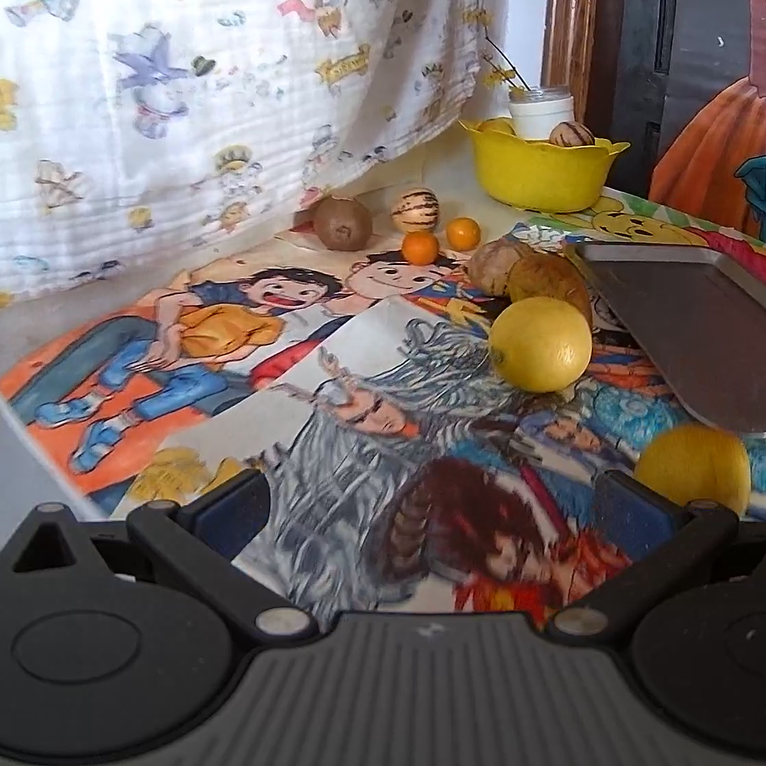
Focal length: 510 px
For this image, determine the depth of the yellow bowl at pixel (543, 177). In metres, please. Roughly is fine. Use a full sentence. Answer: The yellow bowl at pixel (543, 177) is at a depth of 0.56 m.
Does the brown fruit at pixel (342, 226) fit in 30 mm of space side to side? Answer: nope
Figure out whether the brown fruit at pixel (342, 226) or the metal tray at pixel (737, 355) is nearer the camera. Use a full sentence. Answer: Of the metal tray at pixel (737, 355) and the brown fruit at pixel (342, 226), the camera is closer to the metal tray.
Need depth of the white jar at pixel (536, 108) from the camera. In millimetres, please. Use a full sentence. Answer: The camera sees the white jar at pixel (536, 108) at a depth of 546 mm.
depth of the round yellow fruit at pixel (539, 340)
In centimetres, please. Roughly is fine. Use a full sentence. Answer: Seen from the camera, the round yellow fruit at pixel (539, 340) lies at a depth of 27 cm.
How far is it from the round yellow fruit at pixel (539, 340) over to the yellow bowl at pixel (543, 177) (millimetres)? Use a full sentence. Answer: The direct distance between the round yellow fruit at pixel (539, 340) and the yellow bowl at pixel (543, 177) works out to 363 mm.
